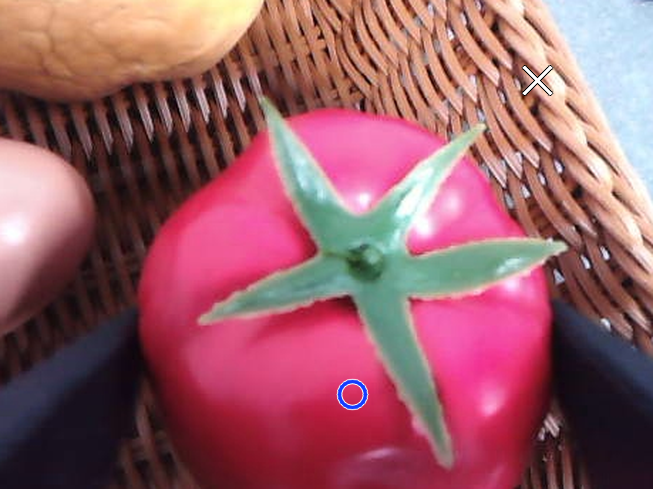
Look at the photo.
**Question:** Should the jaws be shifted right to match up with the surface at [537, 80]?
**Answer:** yes

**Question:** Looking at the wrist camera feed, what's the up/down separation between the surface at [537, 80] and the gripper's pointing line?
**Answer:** 0.04 m up

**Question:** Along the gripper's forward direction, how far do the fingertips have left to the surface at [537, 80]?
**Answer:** ~0.03 m

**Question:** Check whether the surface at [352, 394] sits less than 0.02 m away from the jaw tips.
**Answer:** no

